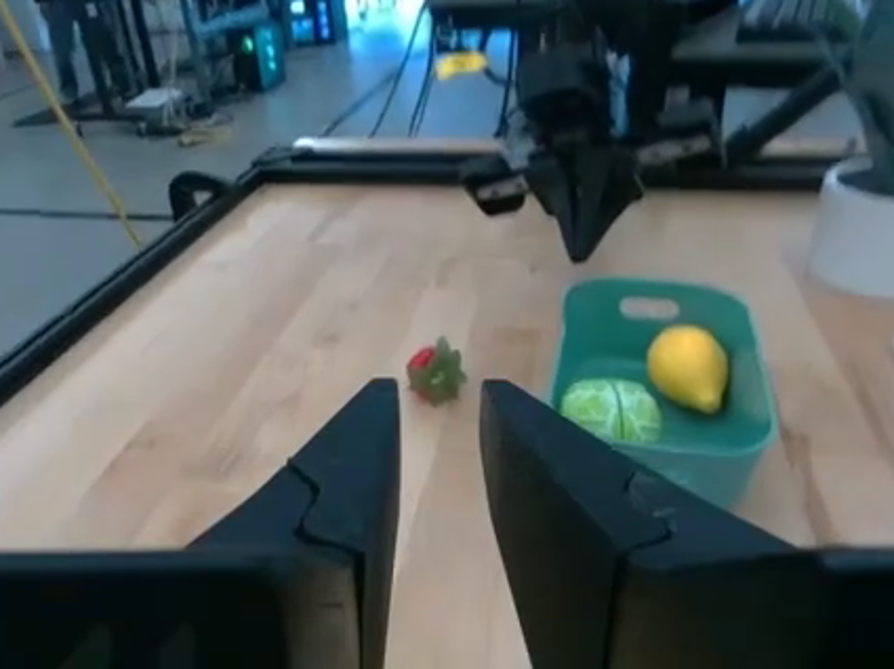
<question>Which direction word would guide someone correctly about where the small red strawberry near (434, 373) is relative to the yellow lemon near (686, 356), left or right?</question>
<answer>left</answer>
<question>As the camera sees it, on which side, right or left, is the small red strawberry near (434, 373) free to be touched without a sideways swipe also catching the yellow lemon near (686, 356)?</question>
<answer>left</answer>
<question>Which image direction, right or left, takes a centred tool toward the teal tub near (625, 329)?</question>
<answer>right</answer>
<question>With the gripper at the image centre, which of its sides is more likely to bump the teal tub near (625, 329), right or left?</question>
<answer>right</answer>
